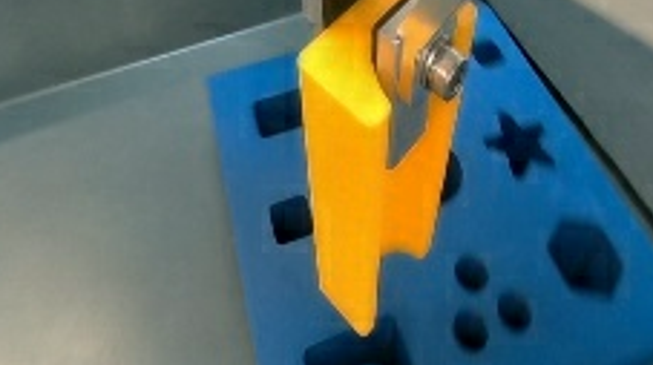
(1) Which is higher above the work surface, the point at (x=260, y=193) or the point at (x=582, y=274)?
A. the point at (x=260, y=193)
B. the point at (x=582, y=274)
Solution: A.
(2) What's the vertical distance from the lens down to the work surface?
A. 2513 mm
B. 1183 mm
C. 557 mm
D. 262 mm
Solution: D.
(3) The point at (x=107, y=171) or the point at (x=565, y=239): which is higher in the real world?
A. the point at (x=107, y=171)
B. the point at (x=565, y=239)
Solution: B.
